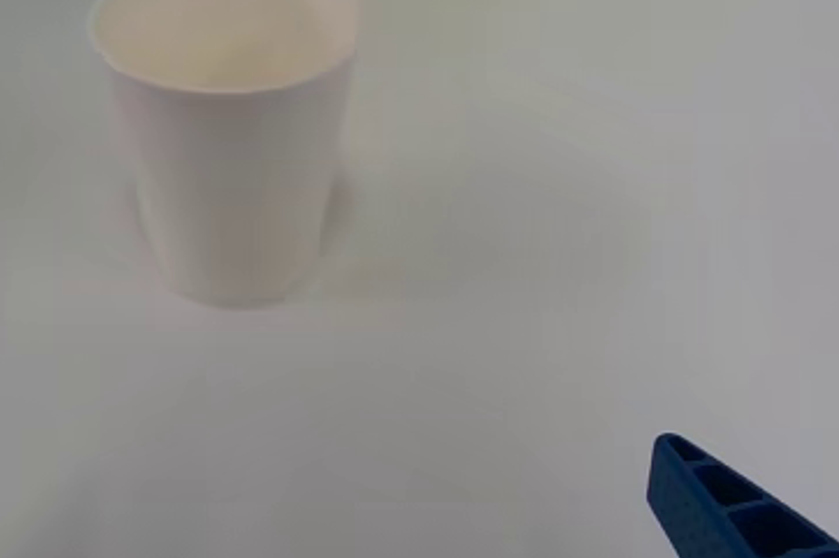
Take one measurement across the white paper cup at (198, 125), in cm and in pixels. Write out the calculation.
Physical span ≈ 5.7 cm
Edges: (123, 116), (337, 142)
Span in the image = √((337 − 123)² + (142 − 116)²) = 216 px
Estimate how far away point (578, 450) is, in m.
0.23
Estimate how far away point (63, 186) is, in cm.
30.8
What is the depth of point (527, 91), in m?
0.36
